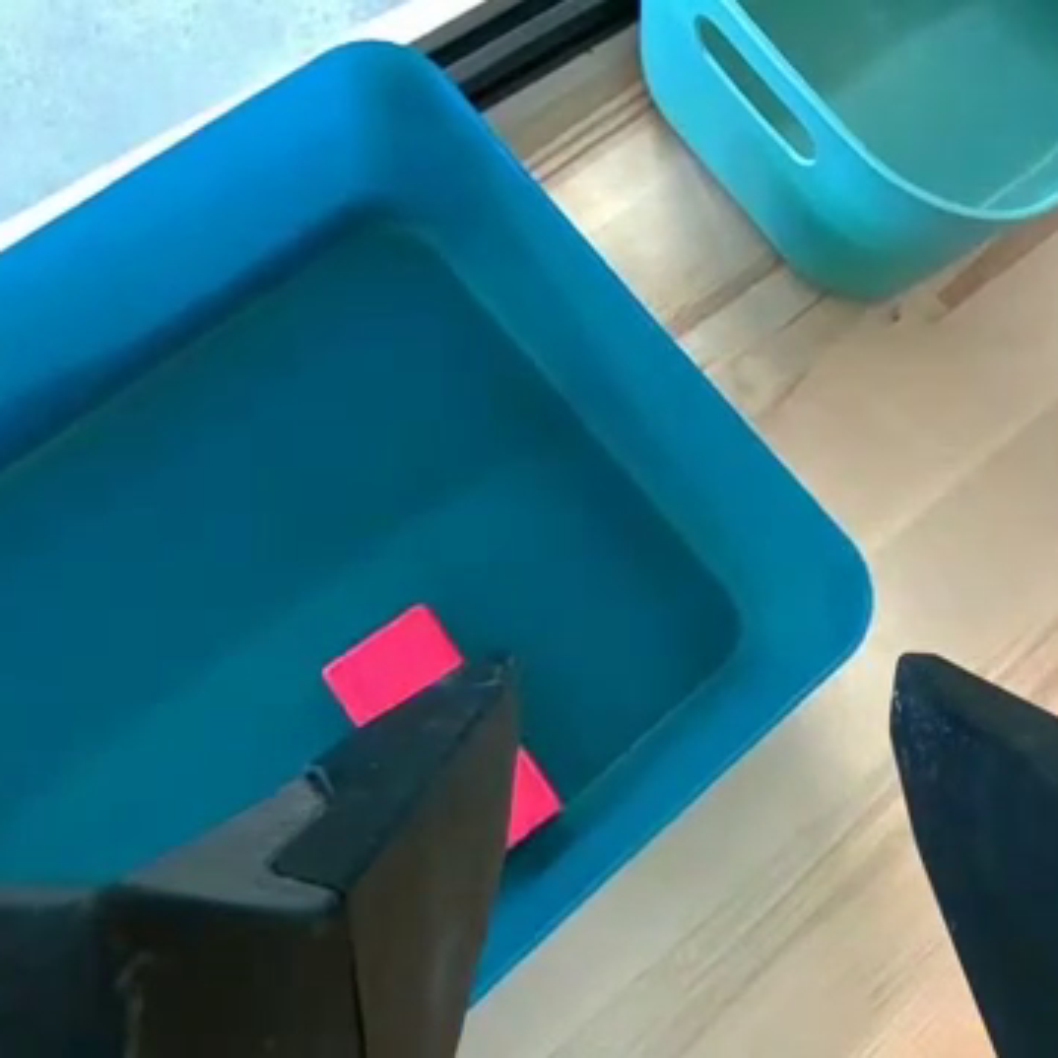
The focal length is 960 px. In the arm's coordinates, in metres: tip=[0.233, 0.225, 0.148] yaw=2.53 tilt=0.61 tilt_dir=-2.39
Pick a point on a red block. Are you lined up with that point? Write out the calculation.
Red block: at (397, 666)
Spot straight below the gripper: (595, 745)
Error right in the image: about -0.050 m
Error up in the image: about 0.017 m
Image right, in the arm's axes = (cos(yaw), sin(yaw)) = (cos(2.53), sin(2.53)) = (-0.819, 0.574)
Image up, in the arm's axes = (-sin(yaw), cos(yaw)) = (-0.574, -0.819)
Move = error right * image right + error up * image up = -0.050 * (-0.819, 0.574) + 0.017 * (-0.574, -0.819) = (0.031, -0.043) m
Goal = tip + move = (0.233, 0.225) + (0.031, -0.043) = (0.264, 0.182) m
Distance to move = sqrt(0.031^2 + (-0.043)^2) = 0.053 m
Lined up (within 0.02 m)? 0.053 >= 0.02, so no
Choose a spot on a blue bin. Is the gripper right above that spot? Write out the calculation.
Blue bin: at (279, 557)
Spot straight below the gripper: (595, 745)
Error right in the image: about -0.087 m
Error up in the image: about 0.050 m
Image right, in the arm's axes = (cos(yaw), sin(yaw)) = (cos(2.53), sin(2.53)) = (-0.819, 0.574)
Image up, in the arm's axes = (-sin(yaw), cos(yaw)) = (-0.574, -0.819)
Move = error right * image right + error up * image up = -0.087 * (-0.819, 0.574) + 0.050 * (-0.574, -0.819) = (0.043, -0.091) m
Goal = tip + move = (0.233, 0.225) + (0.043, -0.091) = (0.276, 0.134) m
Distance to move = sqrt(0.043^2 + (-0.091)^2) = 0.101 m
Lined up (within 0.02 m)? 0.101 >= 0.02, so no
